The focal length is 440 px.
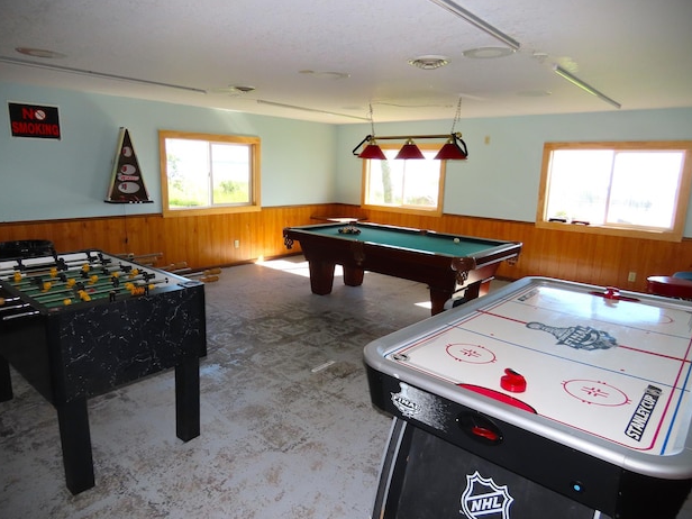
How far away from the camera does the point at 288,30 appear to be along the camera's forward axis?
2.47m

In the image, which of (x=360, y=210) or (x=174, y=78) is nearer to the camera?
(x=174, y=78)

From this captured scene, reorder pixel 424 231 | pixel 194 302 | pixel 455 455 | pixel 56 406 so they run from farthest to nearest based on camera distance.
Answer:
pixel 424 231 → pixel 194 302 → pixel 56 406 → pixel 455 455

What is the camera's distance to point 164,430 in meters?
2.54

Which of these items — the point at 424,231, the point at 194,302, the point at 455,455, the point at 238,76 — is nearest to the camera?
the point at 455,455

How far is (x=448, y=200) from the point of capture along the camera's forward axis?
6736 mm

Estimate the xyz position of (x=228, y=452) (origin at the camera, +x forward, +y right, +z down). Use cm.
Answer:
(236, -63, 103)

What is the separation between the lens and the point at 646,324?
2.12m

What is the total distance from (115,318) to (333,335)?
2.27m

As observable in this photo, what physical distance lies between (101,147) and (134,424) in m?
3.77

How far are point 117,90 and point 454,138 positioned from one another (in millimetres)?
3629

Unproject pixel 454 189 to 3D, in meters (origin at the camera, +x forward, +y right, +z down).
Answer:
(6.65, 1.64, -1.06)

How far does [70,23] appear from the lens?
95.0 inches

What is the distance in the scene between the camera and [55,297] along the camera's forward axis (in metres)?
2.19

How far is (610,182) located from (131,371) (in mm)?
5583

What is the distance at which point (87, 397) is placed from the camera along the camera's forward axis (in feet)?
6.45

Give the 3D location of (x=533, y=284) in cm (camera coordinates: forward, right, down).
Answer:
(278, 118, 16)

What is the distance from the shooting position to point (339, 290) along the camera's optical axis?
18.4ft

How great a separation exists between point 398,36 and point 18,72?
3434 millimetres

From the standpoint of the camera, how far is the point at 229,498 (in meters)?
2.03

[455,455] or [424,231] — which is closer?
[455,455]

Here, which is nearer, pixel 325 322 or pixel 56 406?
pixel 56 406

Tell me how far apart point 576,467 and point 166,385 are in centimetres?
271
